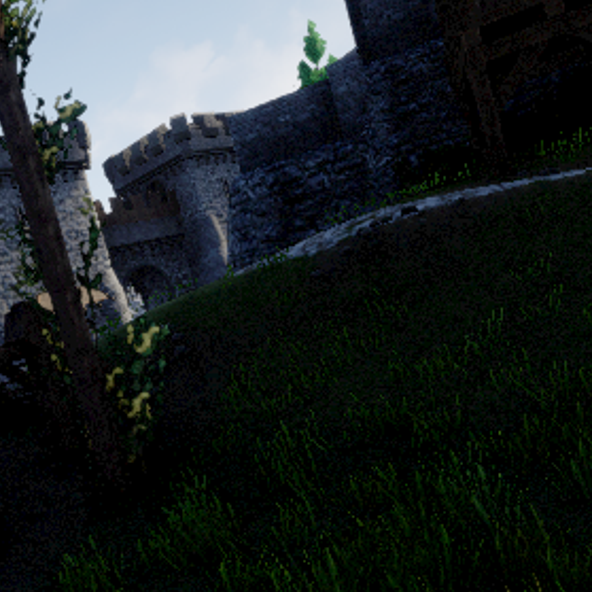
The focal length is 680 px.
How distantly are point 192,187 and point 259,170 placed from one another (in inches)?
1379

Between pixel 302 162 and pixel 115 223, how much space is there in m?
33.3

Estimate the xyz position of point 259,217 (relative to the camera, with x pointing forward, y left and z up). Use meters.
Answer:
(21.36, 1.33, 2.35)

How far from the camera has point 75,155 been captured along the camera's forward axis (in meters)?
46.7

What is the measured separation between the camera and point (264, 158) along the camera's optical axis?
2255 cm

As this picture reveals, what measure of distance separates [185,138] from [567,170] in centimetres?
4409

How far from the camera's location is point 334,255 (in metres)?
13.4

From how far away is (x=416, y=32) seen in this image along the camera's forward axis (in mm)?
22393

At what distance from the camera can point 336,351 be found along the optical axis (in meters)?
11.1

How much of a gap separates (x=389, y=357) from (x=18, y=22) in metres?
6.89

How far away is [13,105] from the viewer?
8.26 metres

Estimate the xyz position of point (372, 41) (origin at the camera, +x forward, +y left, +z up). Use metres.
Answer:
(22.62, -1.97, 7.67)

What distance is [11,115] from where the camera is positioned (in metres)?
8.26

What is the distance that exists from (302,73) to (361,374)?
112ft

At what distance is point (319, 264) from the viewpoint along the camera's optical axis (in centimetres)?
1346

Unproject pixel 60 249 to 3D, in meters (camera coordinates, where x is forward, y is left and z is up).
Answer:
(8.45, 3.09, 0.61)

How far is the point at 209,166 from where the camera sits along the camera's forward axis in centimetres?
5688
